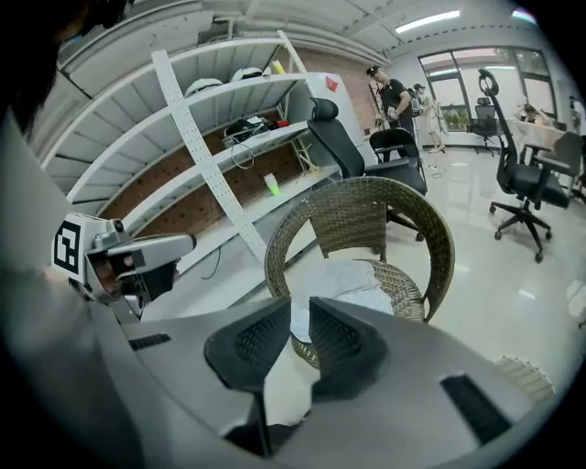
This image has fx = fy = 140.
* **the clothes at [352, 280] observed depth (cm):** 41.0
* **measured depth of pixel [295, 266] (cm):** 120.4
* **pixel [211, 295] camera range (cm):** 99.6
* **distance camera to pixel [290, 263] (cm):** 125.7
* **closer: pixel [298, 124] or pixel [244, 109]:** pixel [298, 124]
* **pixel [289, 188] range from camera (cm):** 103.2
* **camera depth of pixel [312, 169] (cm):** 115.4
